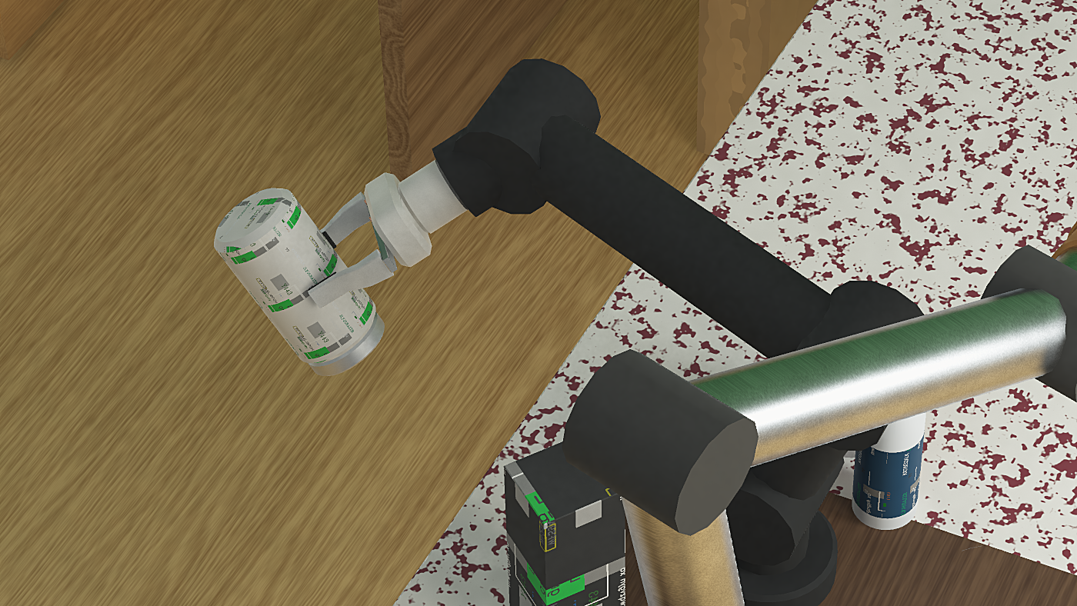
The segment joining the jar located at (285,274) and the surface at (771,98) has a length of 0.60 meters.
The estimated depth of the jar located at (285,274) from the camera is 2.76 meters.
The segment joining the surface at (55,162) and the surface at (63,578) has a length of 0.63 meters.
